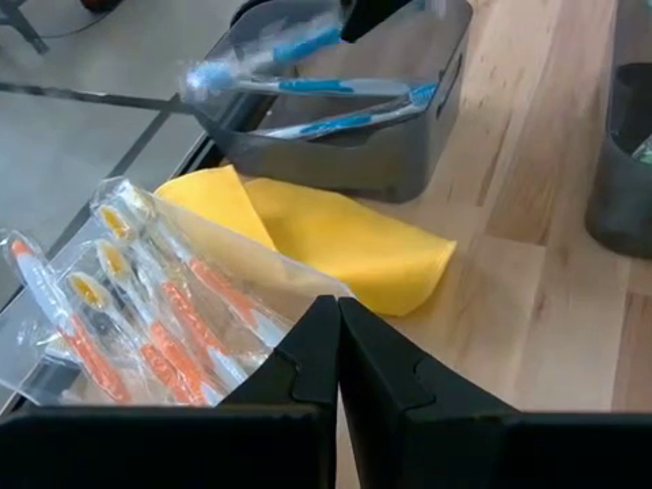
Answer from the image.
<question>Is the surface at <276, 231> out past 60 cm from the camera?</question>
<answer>No</answer>
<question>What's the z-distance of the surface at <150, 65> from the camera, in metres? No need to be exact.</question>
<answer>2.36 m.</answer>
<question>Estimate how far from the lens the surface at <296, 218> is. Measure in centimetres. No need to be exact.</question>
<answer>Roughly 34 cm.</answer>
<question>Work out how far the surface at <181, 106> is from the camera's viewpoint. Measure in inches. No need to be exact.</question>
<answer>81 in or so.</answer>
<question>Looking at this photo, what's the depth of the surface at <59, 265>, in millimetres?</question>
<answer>It's about 259 mm away.</answer>
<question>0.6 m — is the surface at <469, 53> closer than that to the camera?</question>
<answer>Yes</answer>
